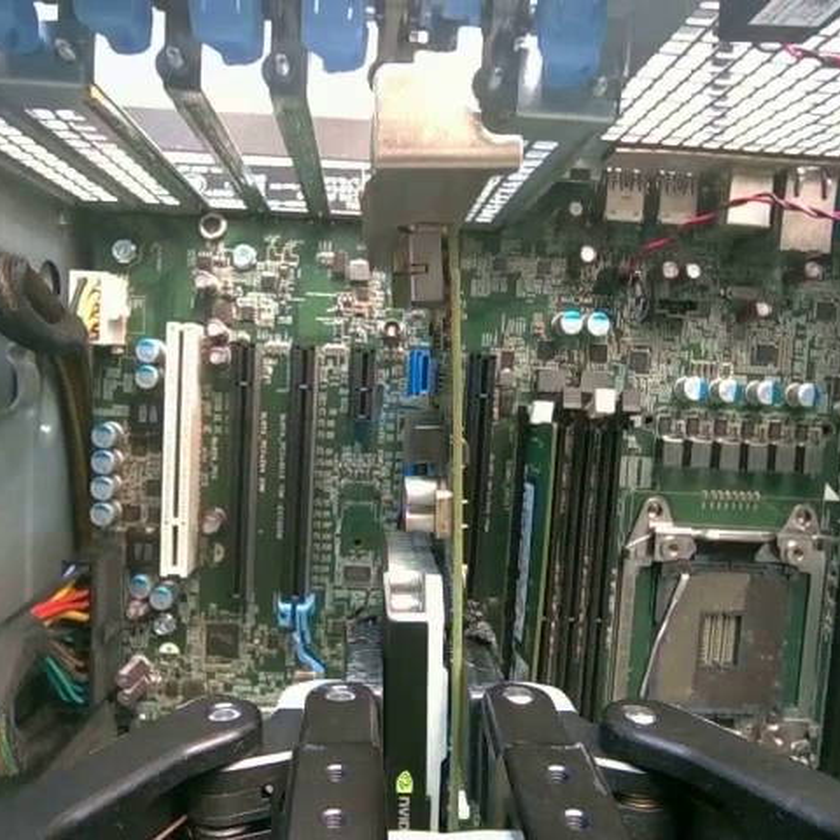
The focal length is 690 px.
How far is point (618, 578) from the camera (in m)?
0.251
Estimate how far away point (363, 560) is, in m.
0.249
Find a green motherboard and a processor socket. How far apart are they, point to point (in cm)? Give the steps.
Green motherboard: pixel (329, 296), depth ≈ 24.2 cm
Processor socket: pixel (725, 620), depth ≈ 25.3 cm
Gap in the image plane ≈ 18.7 cm
Depth gap = 25.3 - 24.2 = 1.1 cm
Distance = √(gap in the image plane² + depth gap²) = √(18.7² + 1.1²) = 18.7 cm
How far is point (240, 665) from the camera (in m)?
0.250
